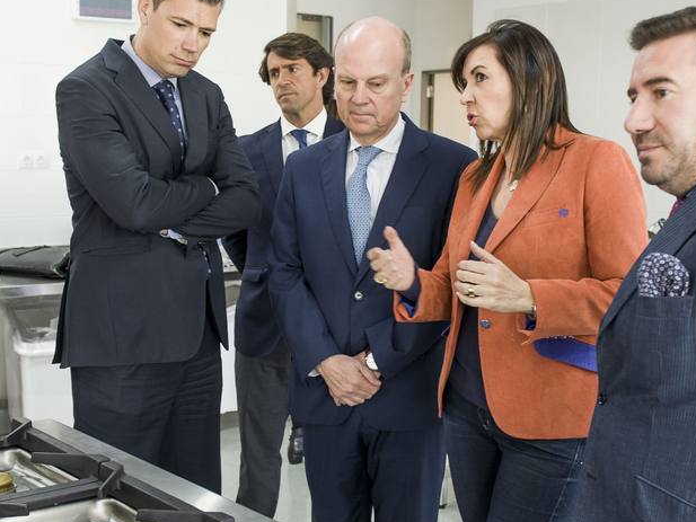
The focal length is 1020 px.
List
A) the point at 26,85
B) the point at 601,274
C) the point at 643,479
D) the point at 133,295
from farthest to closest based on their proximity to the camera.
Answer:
the point at 26,85 > the point at 133,295 > the point at 601,274 > the point at 643,479

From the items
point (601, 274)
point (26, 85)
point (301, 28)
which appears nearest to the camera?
point (601, 274)

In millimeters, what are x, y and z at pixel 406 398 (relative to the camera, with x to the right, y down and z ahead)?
(126, 300, 2223)

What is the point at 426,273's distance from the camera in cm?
212

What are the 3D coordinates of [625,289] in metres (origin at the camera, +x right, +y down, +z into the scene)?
(0.39, 0.04, 1.46)

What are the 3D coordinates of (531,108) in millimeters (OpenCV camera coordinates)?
(352, -292, 1987)

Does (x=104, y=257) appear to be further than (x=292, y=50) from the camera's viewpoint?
No

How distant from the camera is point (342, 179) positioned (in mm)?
2306

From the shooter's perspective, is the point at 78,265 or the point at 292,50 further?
the point at 292,50

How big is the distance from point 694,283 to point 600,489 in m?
0.34

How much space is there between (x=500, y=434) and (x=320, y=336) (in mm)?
477

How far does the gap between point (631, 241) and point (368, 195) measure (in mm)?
628

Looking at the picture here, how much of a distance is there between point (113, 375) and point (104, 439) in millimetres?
154

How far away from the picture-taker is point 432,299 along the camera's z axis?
2097 millimetres

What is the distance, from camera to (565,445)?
6.30ft

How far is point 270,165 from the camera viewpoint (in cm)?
331

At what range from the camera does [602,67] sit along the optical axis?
6.46 m

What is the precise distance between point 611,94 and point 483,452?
15.8ft

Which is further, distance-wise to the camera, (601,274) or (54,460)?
(601,274)

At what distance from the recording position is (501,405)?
1945 millimetres

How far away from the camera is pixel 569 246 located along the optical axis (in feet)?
6.42

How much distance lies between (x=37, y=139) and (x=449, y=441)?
12.1 feet

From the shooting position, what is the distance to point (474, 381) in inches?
80.4
